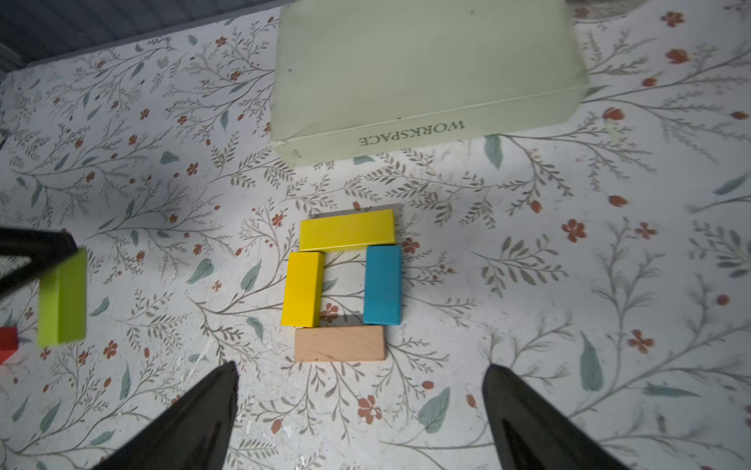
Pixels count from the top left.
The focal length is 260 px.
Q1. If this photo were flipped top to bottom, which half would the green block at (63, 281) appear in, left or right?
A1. left

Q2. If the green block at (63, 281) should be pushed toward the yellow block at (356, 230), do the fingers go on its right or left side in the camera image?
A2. left

